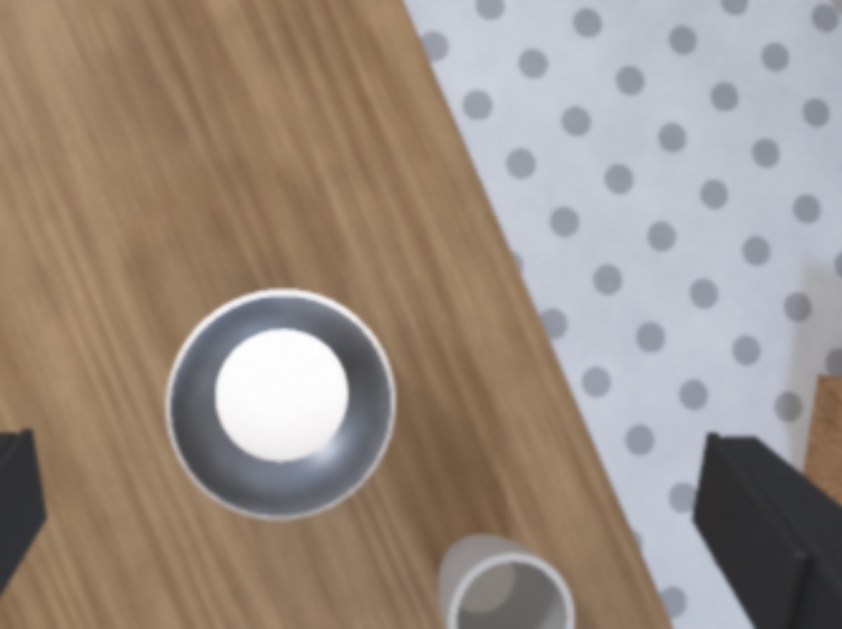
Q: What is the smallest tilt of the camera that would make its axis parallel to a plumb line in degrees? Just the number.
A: 10
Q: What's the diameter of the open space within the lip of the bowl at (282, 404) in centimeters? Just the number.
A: 10.5
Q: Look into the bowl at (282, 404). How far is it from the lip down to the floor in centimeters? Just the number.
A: 3.9
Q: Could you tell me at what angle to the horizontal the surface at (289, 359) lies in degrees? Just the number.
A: 0
